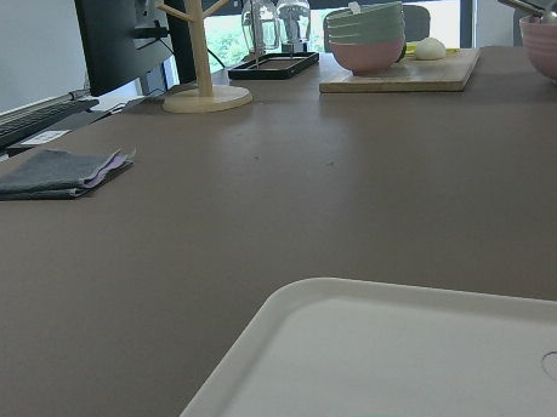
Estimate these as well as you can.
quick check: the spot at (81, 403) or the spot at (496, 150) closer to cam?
spot at (81, 403)

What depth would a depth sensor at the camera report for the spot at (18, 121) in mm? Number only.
1279

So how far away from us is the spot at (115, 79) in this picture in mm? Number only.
976

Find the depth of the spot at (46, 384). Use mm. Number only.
316

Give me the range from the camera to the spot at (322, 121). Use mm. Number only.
773

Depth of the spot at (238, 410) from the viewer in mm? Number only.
278

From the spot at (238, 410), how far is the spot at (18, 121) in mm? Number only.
1181

